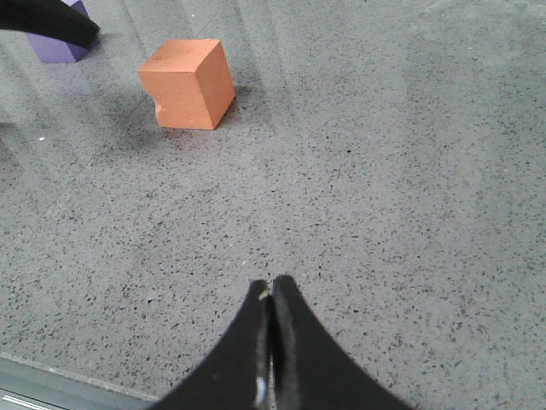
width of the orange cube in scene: 0.080 m.
